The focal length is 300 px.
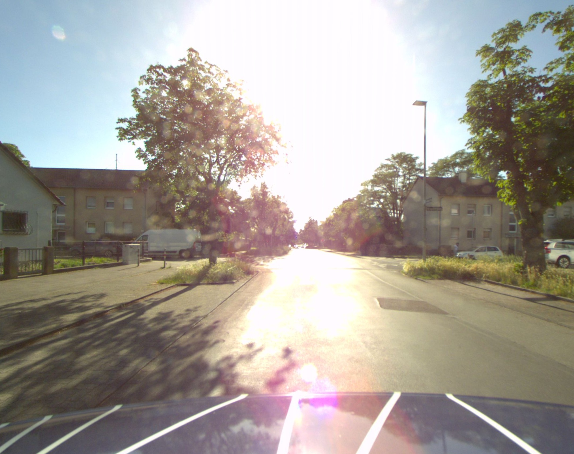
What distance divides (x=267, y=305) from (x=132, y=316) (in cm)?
314

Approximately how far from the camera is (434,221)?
114 ft

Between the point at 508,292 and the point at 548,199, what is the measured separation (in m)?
3.44

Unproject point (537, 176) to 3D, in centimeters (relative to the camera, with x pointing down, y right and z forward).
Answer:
(-154, 777, 902)

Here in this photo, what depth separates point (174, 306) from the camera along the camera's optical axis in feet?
24.5

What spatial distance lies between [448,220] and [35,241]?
119 feet

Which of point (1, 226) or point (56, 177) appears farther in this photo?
point (56, 177)

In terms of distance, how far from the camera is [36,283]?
9.85 meters

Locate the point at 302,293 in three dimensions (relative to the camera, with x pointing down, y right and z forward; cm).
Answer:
(211, 52, 924)

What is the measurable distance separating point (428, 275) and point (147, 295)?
10991 mm

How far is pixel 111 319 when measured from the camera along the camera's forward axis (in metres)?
6.23

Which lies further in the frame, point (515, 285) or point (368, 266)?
point (368, 266)

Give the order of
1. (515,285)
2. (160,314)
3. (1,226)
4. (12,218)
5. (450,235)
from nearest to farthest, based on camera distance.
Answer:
(160,314) < (515,285) < (1,226) < (12,218) < (450,235)

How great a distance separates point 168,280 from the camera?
10.7 m

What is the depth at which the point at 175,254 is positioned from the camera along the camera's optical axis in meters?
25.2

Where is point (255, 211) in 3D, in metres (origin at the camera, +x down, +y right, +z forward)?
(-1.80, -3.71, 35.54)

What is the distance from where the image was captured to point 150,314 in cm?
673

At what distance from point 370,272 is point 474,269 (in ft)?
17.2

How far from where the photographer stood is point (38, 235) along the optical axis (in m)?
14.1

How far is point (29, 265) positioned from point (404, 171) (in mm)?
45436

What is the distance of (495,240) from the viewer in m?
34.0

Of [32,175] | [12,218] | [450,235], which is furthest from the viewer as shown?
[450,235]

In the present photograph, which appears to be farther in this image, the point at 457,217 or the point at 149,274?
the point at 457,217
